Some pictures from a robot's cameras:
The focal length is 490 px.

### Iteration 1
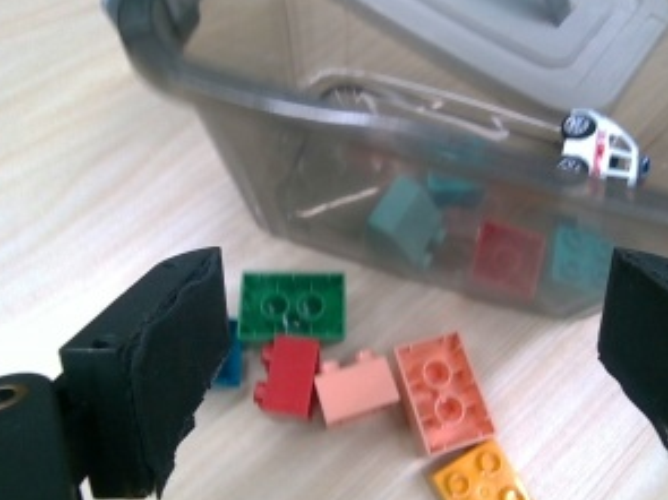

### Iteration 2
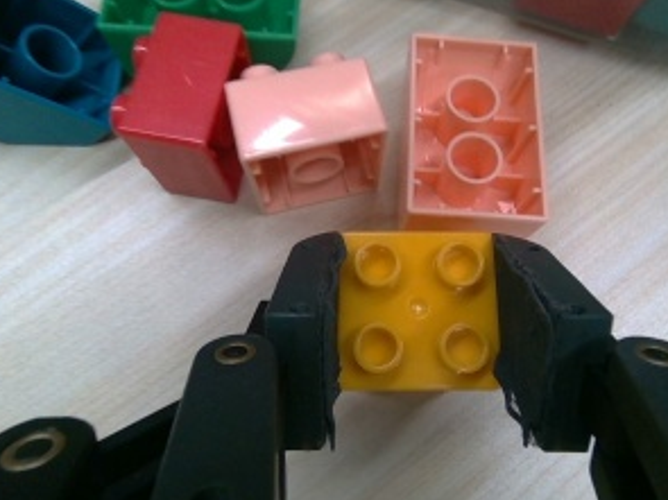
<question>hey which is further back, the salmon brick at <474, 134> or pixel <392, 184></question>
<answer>Pixel <392, 184>.</answer>
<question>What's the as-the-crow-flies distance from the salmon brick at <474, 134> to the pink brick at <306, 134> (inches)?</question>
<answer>1.4 inches.</answer>
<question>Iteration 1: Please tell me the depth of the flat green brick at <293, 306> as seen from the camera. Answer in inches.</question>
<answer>9.2 inches.</answer>
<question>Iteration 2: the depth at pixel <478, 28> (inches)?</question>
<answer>5.9 inches.</answer>
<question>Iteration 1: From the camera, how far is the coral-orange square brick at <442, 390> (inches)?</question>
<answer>8.7 inches.</answer>
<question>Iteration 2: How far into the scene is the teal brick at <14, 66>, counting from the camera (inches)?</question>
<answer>4.9 inches.</answer>
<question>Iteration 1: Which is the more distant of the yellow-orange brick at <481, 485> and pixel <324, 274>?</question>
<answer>Pixel <324, 274>.</answer>
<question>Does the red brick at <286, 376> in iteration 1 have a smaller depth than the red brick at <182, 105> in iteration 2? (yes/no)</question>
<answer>No.</answer>
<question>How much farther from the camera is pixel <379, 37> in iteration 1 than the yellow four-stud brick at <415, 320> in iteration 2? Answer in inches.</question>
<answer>9.5 inches.</answer>
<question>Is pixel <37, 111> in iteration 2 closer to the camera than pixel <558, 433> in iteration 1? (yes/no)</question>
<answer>Yes.</answer>
